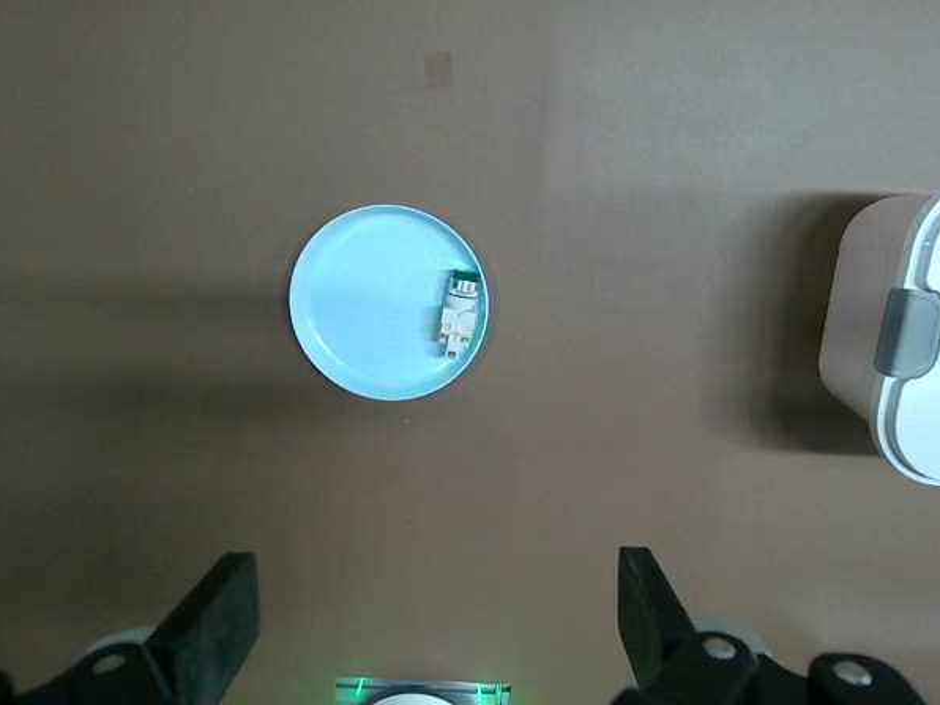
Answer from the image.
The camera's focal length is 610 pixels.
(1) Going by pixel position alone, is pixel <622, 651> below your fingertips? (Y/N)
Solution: Y
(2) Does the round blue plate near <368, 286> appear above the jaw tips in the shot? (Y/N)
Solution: Y
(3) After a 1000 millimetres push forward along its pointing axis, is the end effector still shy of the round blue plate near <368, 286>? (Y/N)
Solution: N
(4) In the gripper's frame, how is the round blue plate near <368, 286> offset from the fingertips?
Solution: Left: 9.6 centimetres, up: 7.0 centimetres, forward: 42.1 centimetres
